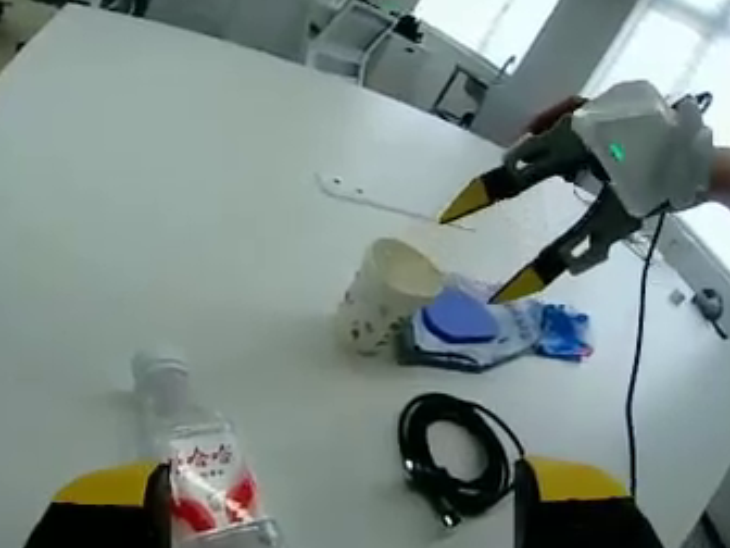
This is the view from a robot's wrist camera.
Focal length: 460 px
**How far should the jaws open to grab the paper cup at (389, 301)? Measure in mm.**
54mm

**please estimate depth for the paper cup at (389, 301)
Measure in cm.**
33.7cm

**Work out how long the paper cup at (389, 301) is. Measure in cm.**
9.9cm

